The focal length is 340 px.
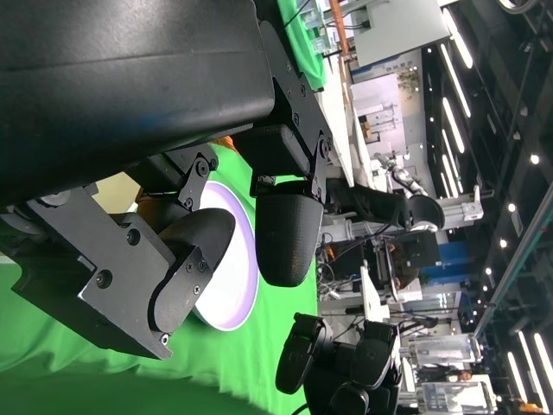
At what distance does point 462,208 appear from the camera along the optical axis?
268.8 cm

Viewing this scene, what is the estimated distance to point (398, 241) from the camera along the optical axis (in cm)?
343.0

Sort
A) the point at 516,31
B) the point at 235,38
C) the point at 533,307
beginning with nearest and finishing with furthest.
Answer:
the point at 235,38 → the point at 516,31 → the point at 533,307

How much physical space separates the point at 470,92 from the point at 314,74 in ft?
16.84

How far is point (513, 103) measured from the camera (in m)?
4.66

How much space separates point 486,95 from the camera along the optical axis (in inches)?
202.44

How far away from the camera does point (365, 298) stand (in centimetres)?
166.1

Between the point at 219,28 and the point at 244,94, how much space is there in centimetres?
1.5

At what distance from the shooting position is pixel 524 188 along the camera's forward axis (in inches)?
193.65

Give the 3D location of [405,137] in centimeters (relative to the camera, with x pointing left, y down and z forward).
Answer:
(-207.0, -119.9, 568.8)

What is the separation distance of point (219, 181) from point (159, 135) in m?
0.46

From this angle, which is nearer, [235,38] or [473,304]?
[235,38]

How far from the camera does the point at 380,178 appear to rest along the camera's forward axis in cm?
300.7

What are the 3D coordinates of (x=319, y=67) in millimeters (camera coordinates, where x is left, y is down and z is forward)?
(-120, -462, 1111)

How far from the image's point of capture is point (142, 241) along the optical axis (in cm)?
8.5

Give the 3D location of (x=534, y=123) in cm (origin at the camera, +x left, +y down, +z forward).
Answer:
(-328.0, -110.9, 435.4)

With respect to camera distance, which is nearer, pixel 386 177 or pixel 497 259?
pixel 386 177

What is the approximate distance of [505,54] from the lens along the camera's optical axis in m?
4.56

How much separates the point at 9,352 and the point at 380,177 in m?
3.00

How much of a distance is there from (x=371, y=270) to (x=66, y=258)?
3529mm

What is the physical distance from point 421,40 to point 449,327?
5605mm

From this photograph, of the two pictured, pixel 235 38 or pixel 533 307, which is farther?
pixel 533 307

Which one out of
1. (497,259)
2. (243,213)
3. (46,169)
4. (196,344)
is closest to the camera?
(46,169)
